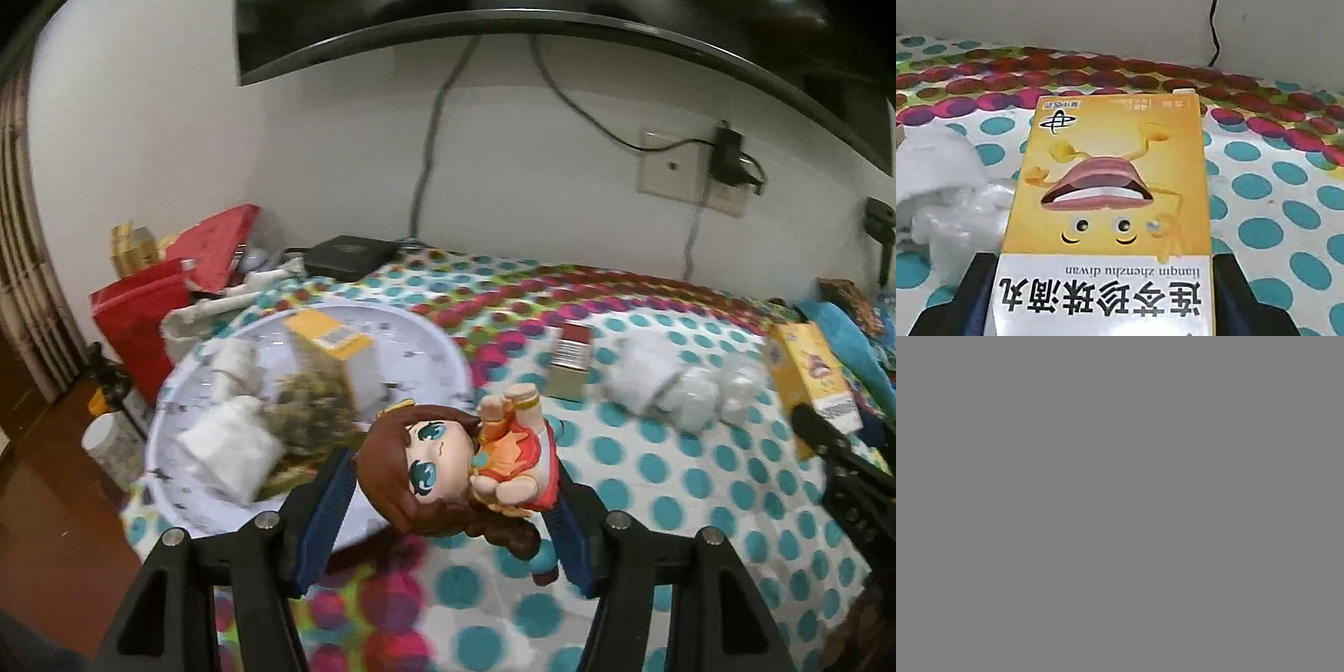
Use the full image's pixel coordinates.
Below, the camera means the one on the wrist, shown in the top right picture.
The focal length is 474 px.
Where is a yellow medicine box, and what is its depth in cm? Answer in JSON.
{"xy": [1110, 230], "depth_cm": 11.2}
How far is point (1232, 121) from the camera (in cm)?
34.1
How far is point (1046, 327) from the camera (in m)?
0.10
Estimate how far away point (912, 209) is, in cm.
20.5
